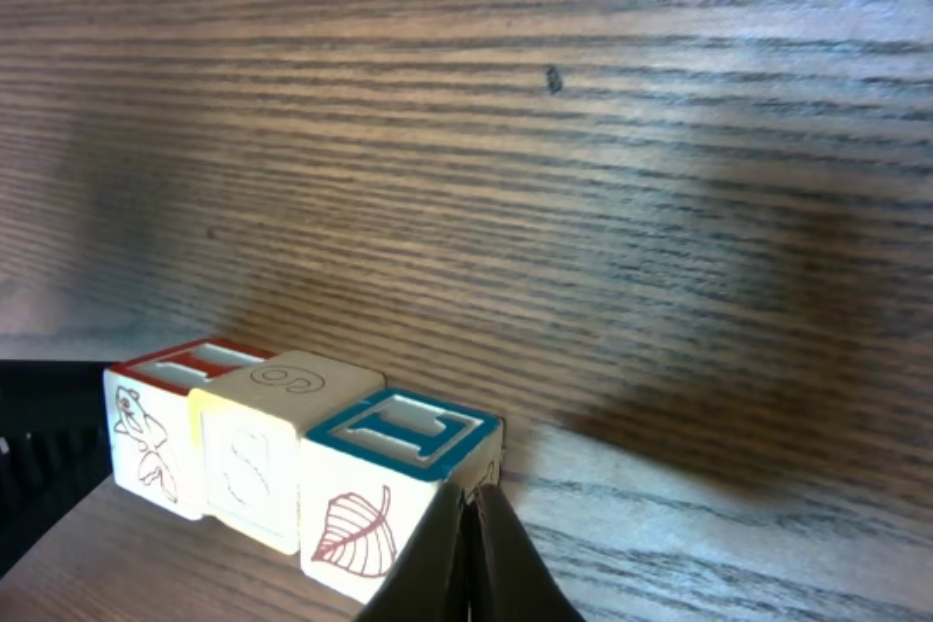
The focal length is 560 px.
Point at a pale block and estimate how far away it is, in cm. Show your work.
Pixel: (405, 443)
Edges: (300, 550), (459, 406)
Apparent span = sqrt((459 - 300)^2 + (550 - 406)^2) = 215 px
Actual span ≈ 4.2 cm
Distance = focal length * actual span / apparent span = 560 * 4.2 / 215 = 10.9 cm
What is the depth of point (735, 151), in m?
0.089
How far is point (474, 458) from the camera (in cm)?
10.5
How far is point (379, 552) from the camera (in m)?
0.099
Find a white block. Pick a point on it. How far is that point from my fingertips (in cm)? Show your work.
Where the fingertips would meet: at (465, 514), depth ≈ 9.5 cm
White block: at (151, 380), depth ≈ 12.5 cm
Forward = object depth - fingertip depth = 12.5 - 9.5 = 3.0 cm
Right of the fingertips ≈ -7.0 cm
Down from the fingertips ≈ -1.9 cm
Distance = sqrt(forward^2 + right^2 + down^2) = sqrt(3.0^2 + (-7.0)^2 + (-1.9)^2) = 7.8 cm
